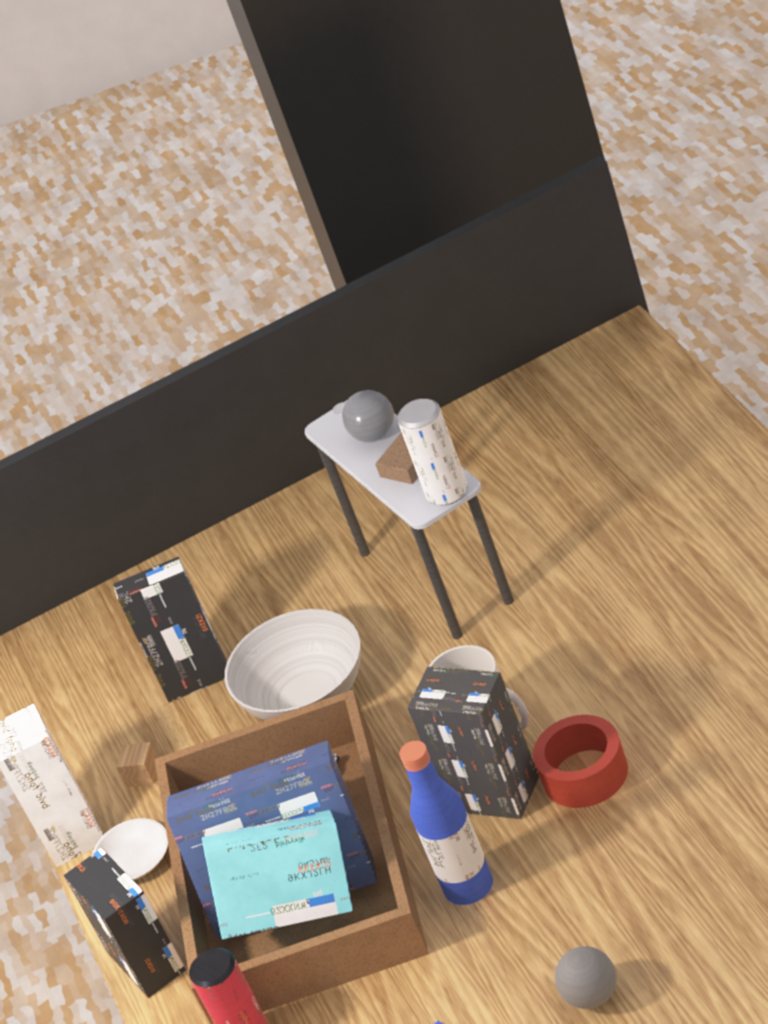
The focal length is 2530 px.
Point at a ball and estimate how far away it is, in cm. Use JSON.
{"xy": [585, 977], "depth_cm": 269.4}
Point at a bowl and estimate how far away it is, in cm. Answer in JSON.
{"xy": [293, 662], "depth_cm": 327.1}
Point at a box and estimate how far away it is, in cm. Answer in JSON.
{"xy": [475, 739], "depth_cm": 289.3}
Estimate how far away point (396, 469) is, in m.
3.142
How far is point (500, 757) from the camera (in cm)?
290.9
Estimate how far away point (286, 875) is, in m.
2.836
